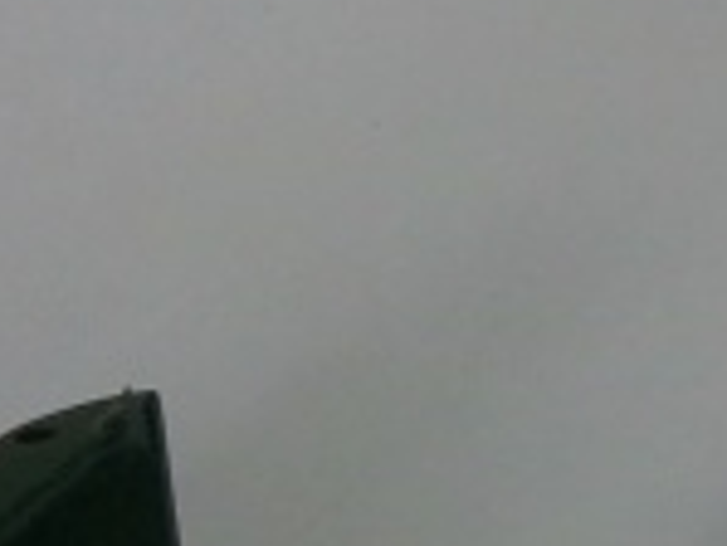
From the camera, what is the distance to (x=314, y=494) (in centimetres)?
18.7

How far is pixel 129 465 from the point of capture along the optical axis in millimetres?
80

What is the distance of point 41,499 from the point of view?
0.07m

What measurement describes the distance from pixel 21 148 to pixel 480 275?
11.0cm

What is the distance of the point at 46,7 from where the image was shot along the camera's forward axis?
0.945 ft

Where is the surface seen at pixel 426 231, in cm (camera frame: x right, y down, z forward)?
(1.4, -0.8, 22.0)

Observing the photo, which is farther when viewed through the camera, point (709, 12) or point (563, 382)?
point (709, 12)

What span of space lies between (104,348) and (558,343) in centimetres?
8.6

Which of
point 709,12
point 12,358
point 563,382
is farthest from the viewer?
point 709,12

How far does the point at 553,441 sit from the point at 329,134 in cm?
9.3

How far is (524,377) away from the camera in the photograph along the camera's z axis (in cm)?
19.3

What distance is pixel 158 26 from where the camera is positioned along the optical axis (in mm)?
277

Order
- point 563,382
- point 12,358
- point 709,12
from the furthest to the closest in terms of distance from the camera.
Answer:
1. point 709,12
2. point 12,358
3. point 563,382

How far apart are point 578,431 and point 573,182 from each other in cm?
6.0

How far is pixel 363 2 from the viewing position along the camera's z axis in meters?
0.27

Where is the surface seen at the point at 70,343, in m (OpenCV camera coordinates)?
(-0.054, 0.014, 0.218)

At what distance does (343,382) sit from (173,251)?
0.05 meters

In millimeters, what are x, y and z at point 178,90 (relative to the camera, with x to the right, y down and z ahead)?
(-40, -41, 260)

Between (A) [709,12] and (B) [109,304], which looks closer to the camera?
(B) [109,304]

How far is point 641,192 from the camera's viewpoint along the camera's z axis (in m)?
0.22

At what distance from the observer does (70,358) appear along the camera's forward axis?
0.22 meters

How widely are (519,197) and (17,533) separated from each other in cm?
16.1
